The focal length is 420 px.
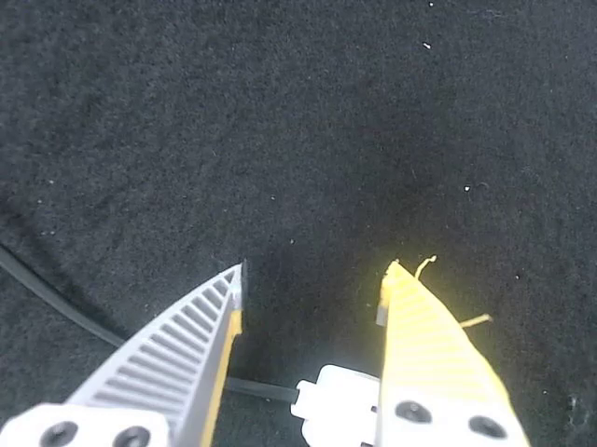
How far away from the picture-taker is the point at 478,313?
18.0 centimetres

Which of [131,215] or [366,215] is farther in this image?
[366,215]

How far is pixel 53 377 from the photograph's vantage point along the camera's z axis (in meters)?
0.135

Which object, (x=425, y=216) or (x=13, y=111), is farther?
(x=425, y=216)

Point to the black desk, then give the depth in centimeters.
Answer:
(281, 112), 17.2 centimeters

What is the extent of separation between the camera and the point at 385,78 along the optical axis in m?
0.188

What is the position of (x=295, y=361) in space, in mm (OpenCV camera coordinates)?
(3, 53, 157)

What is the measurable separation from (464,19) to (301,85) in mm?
93

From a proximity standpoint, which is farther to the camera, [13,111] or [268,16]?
[268,16]

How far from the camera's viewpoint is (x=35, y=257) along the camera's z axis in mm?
139

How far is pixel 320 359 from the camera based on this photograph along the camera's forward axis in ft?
0.524

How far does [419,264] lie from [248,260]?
0.072m

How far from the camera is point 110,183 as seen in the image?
149mm

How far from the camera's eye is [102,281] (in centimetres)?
14.4

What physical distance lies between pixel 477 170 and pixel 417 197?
1.34 inches

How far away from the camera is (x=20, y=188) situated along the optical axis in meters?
0.141

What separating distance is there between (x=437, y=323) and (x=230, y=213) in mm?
85

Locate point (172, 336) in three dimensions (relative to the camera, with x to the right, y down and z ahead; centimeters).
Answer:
(-2.4, 2.5, 9.0)
